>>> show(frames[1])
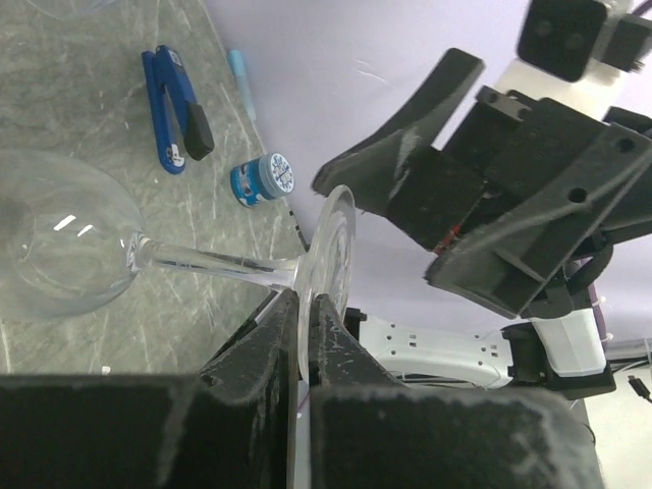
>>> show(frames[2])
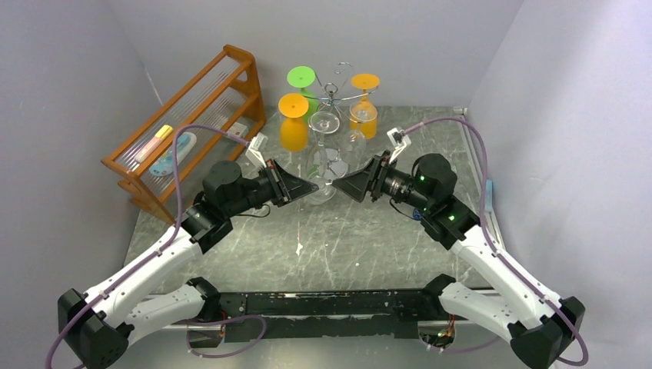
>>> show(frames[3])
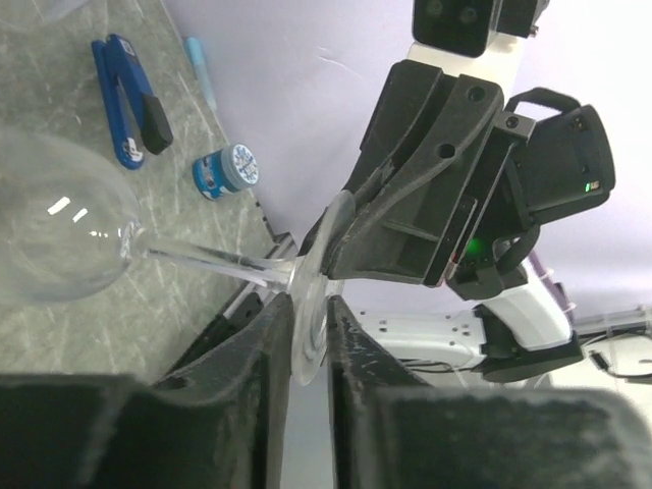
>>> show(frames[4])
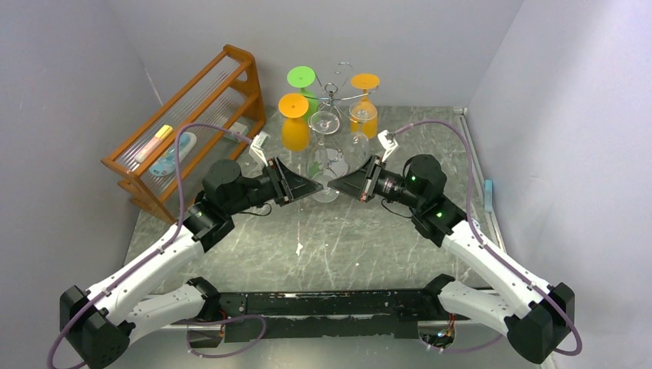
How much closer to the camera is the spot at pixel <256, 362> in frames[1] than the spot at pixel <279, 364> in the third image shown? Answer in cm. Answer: 2.1 cm.
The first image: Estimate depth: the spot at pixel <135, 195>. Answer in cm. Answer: 47.3 cm.
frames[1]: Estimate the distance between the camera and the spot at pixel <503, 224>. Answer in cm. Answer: 17.5 cm.
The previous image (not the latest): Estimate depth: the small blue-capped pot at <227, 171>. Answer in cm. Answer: 59.4 cm.
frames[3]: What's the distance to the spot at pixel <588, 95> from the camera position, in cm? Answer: 59.8 cm.
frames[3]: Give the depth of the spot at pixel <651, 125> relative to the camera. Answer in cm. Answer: 59.4 cm.
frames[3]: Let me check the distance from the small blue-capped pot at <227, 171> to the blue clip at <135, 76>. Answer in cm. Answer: 15.8 cm.
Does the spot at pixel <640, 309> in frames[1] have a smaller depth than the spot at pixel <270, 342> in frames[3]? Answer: No.
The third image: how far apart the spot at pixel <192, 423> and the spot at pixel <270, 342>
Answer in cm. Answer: 5.2 cm.
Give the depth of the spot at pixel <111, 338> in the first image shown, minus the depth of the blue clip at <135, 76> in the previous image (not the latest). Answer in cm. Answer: -8.3 cm.
